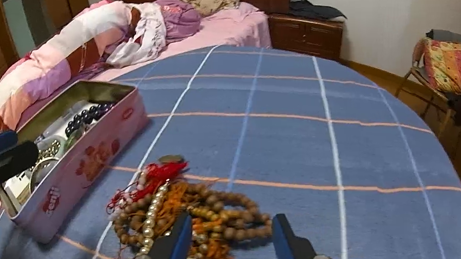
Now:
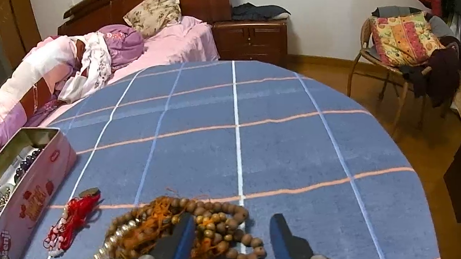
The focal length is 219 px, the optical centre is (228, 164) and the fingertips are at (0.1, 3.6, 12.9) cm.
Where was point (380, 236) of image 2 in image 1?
[443, 240]
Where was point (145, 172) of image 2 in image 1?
[239, 148]
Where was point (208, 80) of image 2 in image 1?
[292, 70]
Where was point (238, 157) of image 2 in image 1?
[334, 151]
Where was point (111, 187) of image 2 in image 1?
[198, 157]
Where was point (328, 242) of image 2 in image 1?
[407, 239]
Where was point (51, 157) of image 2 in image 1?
[123, 114]
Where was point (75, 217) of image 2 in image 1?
[155, 184]
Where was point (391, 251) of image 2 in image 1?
[449, 254]
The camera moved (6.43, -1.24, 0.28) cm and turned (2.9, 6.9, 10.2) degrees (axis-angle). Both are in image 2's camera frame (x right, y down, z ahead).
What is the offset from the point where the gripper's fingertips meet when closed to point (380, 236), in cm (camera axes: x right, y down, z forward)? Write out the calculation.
In image 1: (443, 240)
Lens distortion: too large to triangulate
Depth ≈ 12.0 cm
Right of the camera ≈ 10.7 cm
Down from the camera ≈ 5.0 cm
From the fingertips = (right, down, depth) - fingertips = (10.7, 5.0, 12.0) - (0.1, 3.6, 12.9) = (10.6, 1.4, -0.9) cm
Between the fingers? no
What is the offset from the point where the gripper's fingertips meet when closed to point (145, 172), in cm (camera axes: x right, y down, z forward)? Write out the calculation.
In image 1: (239, 148)
Lens distortion: small
With the camera's turn undone = (239, 148) rotated by (-2.9, -6.9, -10.2) degrees = (211, 160)
Parallax in x = 211 - 145 = 66 px
Pixels from centre = 211 - 228 = -17 px
Depth = (focal length × move right - pixels from centre × move ahead) / parallax = (219 × 6.43 - (-17) × 0.28) / 66 = (1408.17 - (-4.76)) / 66 = 1412.93 / 66 = 21.4 cm
Right of the camera ≈ -8.5 cm
Down from the camera ≈ 0.8 cm
From the fingertips = (right, down, depth) - fingertips = (-8.5, 0.8, 21.4) - (0.1, 3.6, 12.9) = (-8.6, -2.8, 8.5) cm
Between the fingers? no
